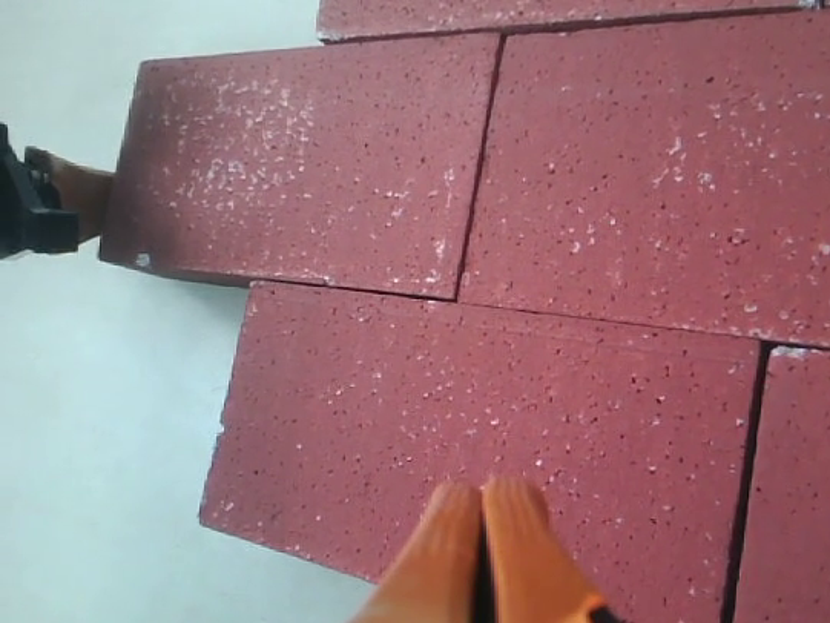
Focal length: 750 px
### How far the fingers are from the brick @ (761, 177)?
around 200 millimetres

